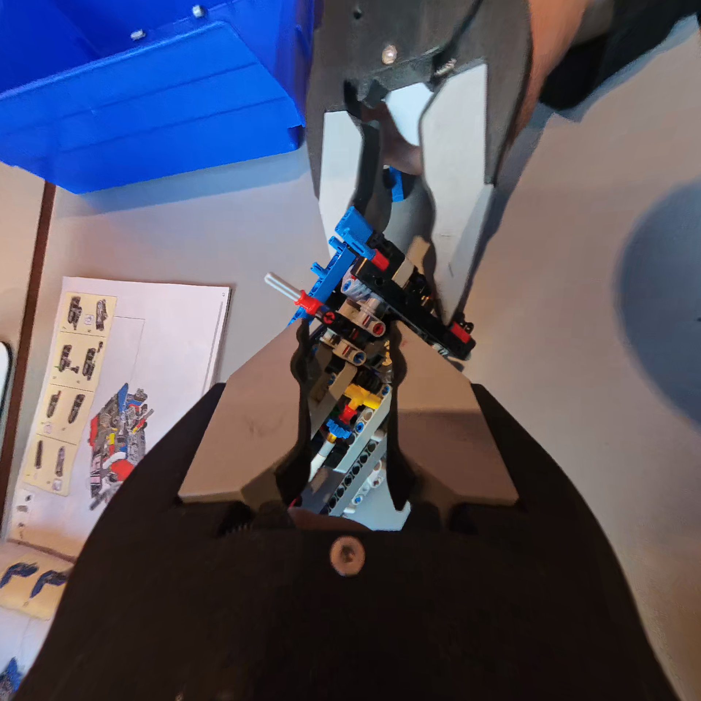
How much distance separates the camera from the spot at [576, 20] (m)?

0.14 m

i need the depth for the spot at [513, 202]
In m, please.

0.20 m

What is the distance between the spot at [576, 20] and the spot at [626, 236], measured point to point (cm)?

12 cm

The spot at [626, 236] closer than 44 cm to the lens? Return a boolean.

true

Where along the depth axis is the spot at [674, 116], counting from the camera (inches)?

7 in

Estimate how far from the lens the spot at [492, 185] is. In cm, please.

12 cm

